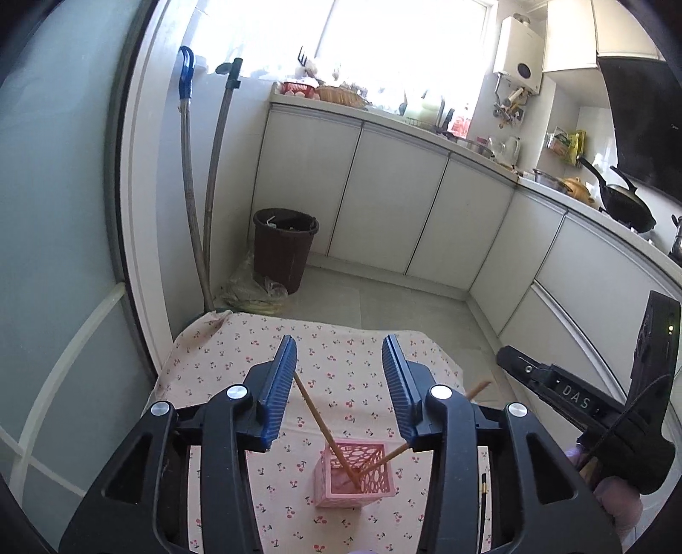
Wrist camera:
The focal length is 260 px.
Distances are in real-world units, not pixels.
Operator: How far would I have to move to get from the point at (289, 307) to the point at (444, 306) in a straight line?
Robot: 81.4 centimetres.
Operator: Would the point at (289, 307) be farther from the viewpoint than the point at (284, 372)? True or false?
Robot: True.
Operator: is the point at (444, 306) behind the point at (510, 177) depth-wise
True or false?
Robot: True.
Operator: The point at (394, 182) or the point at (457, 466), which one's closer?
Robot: The point at (457, 466).
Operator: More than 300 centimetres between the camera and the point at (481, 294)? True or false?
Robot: False.
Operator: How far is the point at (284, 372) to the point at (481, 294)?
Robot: 135.6 centimetres.
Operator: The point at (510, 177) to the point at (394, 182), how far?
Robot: 59.4 centimetres.
